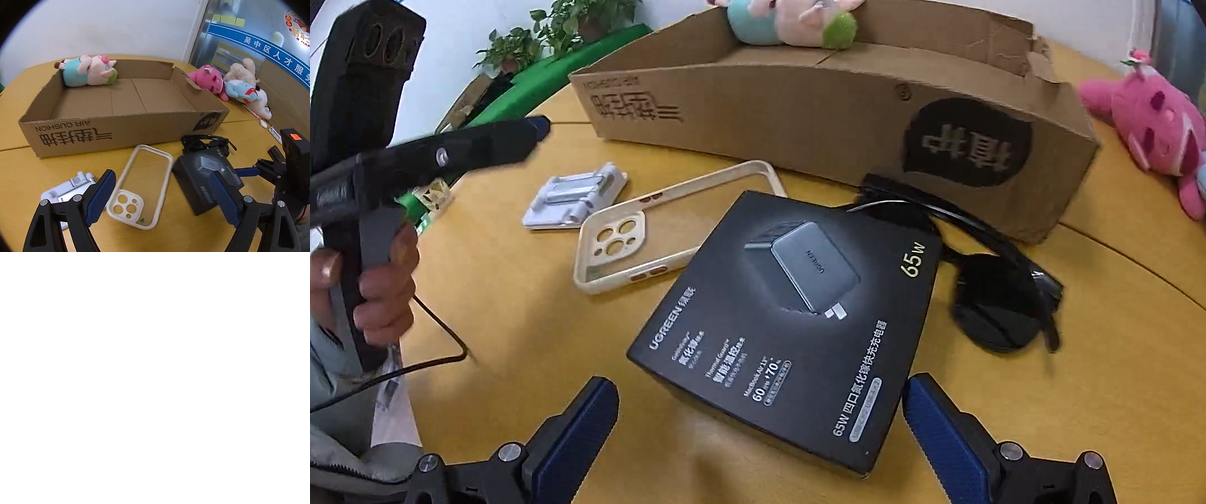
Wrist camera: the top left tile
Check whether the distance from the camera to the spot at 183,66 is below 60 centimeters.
Nope.
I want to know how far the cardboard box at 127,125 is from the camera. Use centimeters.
~20.0 centimeters.
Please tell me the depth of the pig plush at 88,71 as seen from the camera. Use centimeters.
~32.9 centimeters.
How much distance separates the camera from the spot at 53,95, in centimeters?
~25.8 centimeters.
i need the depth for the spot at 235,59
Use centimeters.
~69.2 centimeters.
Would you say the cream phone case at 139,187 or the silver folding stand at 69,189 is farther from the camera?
The cream phone case.
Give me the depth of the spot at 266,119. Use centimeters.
~53.0 centimeters.
